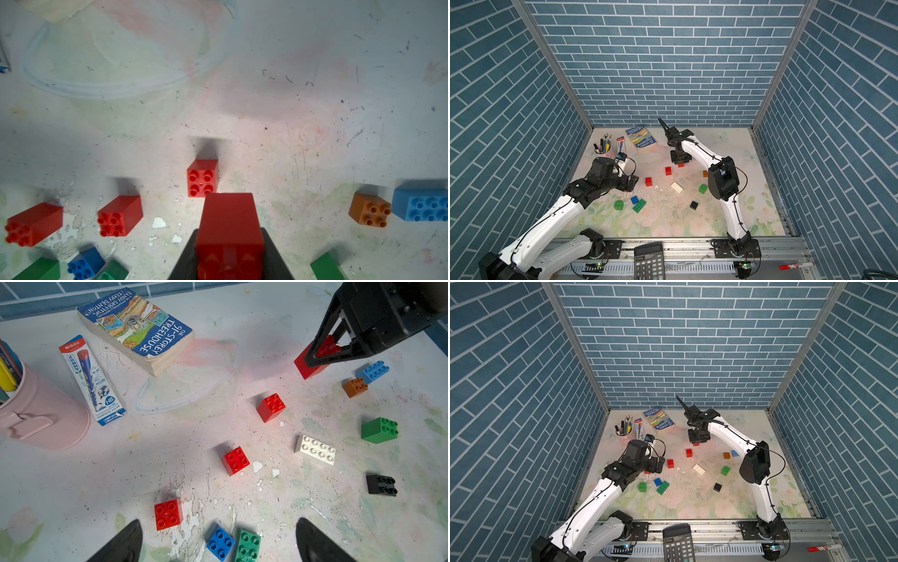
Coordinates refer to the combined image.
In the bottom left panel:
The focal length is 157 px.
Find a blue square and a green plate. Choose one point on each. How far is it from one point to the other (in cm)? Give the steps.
Blue square: at (220, 542), depth ≈ 22.9 cm
Green plate: at (248, 546), depth ≈ 23.1 cm
Gap across the image ≈ 4.2 cm
Depth gap = 23.1 − 22.9 = 0.2 cm
Straight-line distance = √(gap across the image² + depth gap²) = √(4.2² + 0.2²) = 4.2 cm
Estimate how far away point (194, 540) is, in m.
0.242
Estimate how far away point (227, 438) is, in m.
0.297
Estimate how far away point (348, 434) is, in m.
0.322
